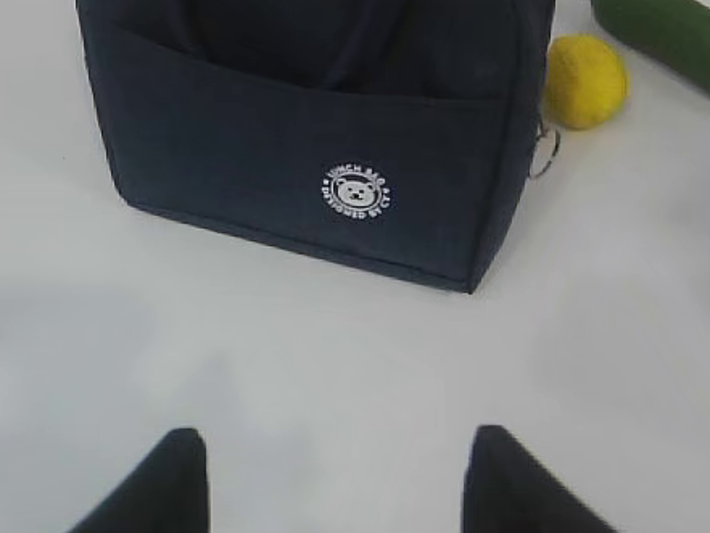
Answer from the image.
Input: Where along the depth axis is the lemon located at 586,81, counting from the camera?
Output: 0.493 m.
Input: From the camera, how far is the lunch bag located at 313,76?
Output: 0.352 m.
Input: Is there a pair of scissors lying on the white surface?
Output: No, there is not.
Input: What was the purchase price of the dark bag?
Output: The photo cannot show that.
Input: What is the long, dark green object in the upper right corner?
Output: A cucumber.
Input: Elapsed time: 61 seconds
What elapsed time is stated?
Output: The stated elapsed time is 61 seconds.
